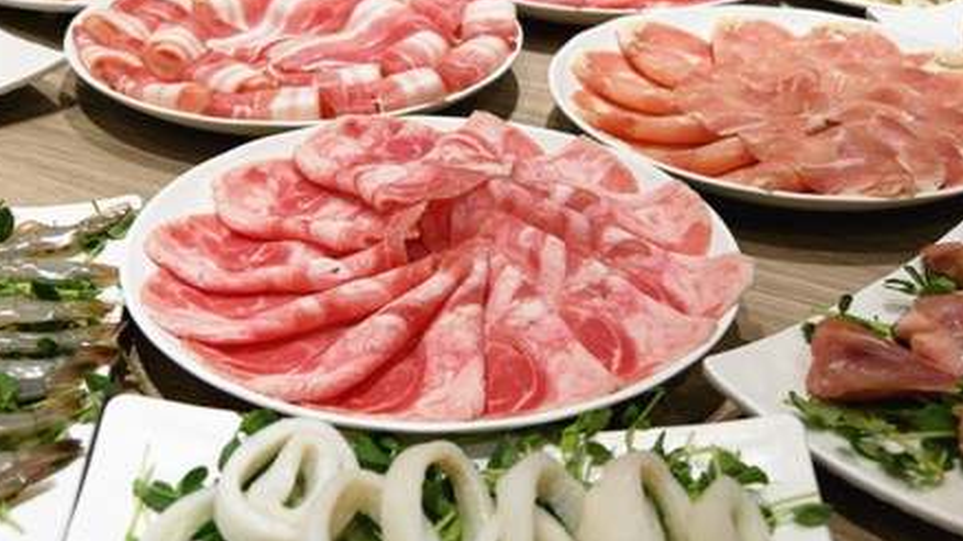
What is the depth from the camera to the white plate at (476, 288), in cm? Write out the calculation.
Opposite edges: (120, 273), (750, 273)
Physical size across the view ≈ 26.1 cm
Size in pixels = 750 - 120 = 630 px
Focal length ≈ 1450 px
Distance = focal length · physical size / size in pixels = 1450 · 26.1 / 630 = 60.1 cm
